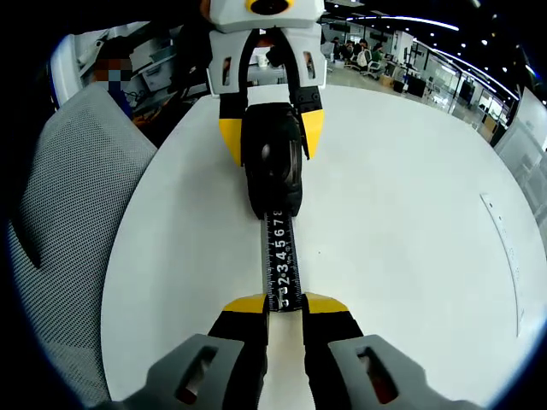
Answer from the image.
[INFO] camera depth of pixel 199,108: 14.1 in
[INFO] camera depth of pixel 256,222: 6.5 in
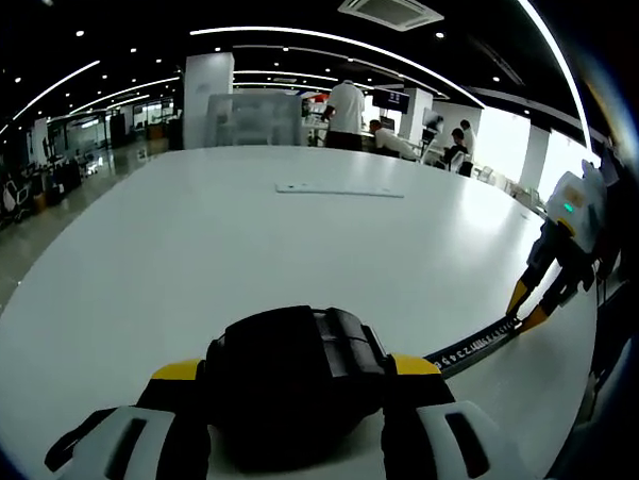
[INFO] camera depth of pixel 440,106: 207.4 in
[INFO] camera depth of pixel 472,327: 7.3 in
